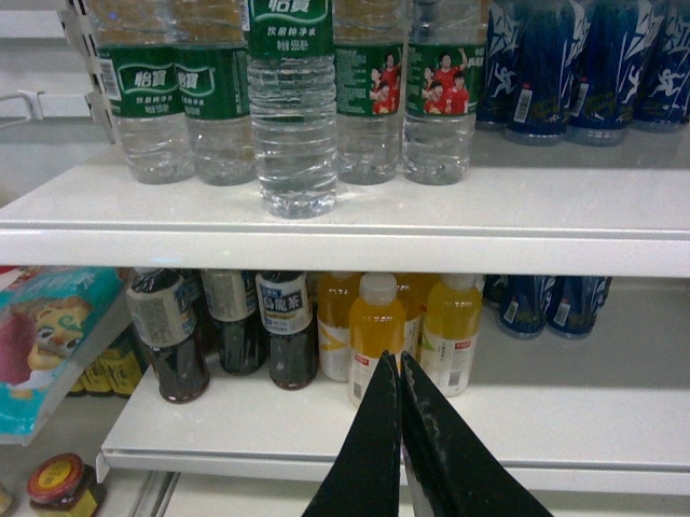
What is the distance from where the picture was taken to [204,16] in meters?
0.331

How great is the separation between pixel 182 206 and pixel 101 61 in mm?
134

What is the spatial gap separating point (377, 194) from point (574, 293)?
0.401m

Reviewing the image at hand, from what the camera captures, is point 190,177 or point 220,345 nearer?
point 190,177

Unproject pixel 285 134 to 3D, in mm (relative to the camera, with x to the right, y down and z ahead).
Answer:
(-48, -96, 307)

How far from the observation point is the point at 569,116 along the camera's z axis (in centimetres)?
50.3

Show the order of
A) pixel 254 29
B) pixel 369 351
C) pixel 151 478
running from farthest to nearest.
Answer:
pixel 151 478 > pixel 369 351 > pixel 254 29

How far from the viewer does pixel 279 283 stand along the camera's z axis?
488 millimetres

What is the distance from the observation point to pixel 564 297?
63.8 centimetres

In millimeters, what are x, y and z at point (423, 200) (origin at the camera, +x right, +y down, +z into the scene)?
(61, -58, 373)

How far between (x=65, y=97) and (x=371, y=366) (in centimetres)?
56.7

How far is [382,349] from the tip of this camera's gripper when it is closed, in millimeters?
388

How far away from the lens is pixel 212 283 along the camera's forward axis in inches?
20.35

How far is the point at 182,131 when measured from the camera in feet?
1.295

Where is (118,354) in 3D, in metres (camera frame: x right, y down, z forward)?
(-0.447, 0.167, 0.816)

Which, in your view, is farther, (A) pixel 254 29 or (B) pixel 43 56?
(B) pixel 43 56

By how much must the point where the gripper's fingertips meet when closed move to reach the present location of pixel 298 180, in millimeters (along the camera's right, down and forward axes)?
(-50, -89, 225)

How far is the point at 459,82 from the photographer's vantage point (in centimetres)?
34.9

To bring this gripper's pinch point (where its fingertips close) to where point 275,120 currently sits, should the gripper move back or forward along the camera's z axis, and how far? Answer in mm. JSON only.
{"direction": "forward", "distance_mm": 201}

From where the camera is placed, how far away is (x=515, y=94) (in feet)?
1.645

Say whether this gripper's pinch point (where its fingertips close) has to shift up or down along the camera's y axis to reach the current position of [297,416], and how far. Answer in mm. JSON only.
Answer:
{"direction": "down", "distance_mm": 166}

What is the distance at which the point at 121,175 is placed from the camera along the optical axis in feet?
1.417

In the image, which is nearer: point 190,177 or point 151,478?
point 190,177

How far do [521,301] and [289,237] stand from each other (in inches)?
17.09

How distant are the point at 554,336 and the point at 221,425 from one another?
19.97 inches

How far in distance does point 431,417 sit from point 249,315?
1.651ft

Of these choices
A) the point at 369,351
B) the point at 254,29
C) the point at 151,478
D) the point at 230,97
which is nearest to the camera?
the point at 254,29
